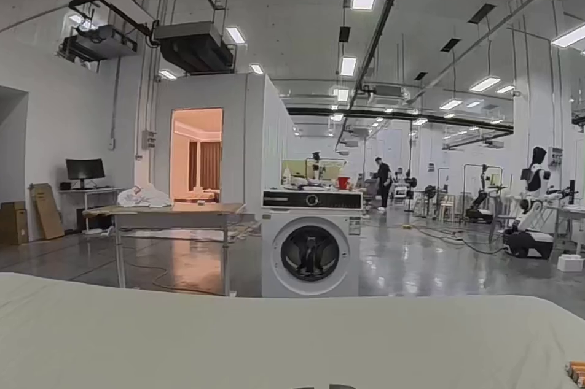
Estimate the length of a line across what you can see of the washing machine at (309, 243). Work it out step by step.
True size ≈ 57.1 cm
Edge pixels: (262, 243), (359, 243)
Apparent size = 359 - 262 = 97 px
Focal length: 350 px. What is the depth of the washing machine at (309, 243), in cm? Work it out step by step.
Depth = focal length · true size / apparent size = 350 · 57.1 / 97 = 206.0 cm
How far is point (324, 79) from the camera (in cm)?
857.3
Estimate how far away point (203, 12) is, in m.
6.808
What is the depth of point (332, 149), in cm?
777.0
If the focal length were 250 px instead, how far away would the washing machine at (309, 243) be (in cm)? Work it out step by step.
Depth = focal length · true size / apparent size = 250 · 57.1 / 97 = 147.2 cm
